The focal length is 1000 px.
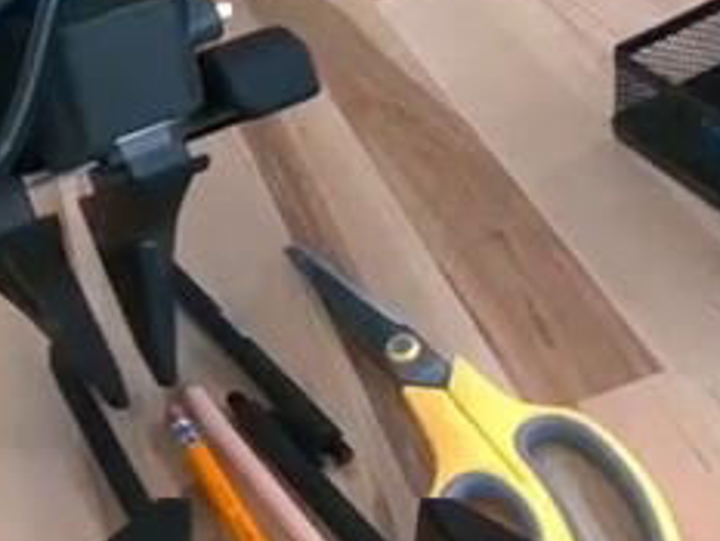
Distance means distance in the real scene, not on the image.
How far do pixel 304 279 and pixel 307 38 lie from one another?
0.180 meters

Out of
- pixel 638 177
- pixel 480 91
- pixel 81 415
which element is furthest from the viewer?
pixel 480 91

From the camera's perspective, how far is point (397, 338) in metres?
0.339

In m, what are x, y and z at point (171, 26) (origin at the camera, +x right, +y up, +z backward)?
(-0.053, 0.068, -0.285)

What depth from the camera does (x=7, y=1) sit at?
263 mm

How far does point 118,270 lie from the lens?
0.318 m

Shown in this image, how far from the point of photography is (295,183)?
42.3 cm

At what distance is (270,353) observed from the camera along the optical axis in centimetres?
35.3

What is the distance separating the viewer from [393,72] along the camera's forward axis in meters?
0.475

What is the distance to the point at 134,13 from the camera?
277 millimetres

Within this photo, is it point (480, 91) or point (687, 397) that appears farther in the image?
point (480, 91)

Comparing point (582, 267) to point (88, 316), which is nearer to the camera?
point (88, 316)

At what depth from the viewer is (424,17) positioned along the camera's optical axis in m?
0.506

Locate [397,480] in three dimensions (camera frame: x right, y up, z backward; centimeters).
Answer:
(1.1, -6.4, -30.5)

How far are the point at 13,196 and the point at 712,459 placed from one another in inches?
8.20

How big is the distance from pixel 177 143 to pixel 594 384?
14.7cm

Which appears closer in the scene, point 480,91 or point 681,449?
point 681,449

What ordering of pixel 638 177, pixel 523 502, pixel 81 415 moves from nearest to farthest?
pixel 523 502 < pixel 81 415 < pixel 638 177

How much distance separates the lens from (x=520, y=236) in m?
0.376

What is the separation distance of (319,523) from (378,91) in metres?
0.227

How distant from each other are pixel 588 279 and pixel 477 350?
0.156 ft

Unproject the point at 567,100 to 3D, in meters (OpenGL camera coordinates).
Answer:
(0.082, 0.068, -0.433)

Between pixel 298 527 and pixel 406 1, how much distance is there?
0.312m
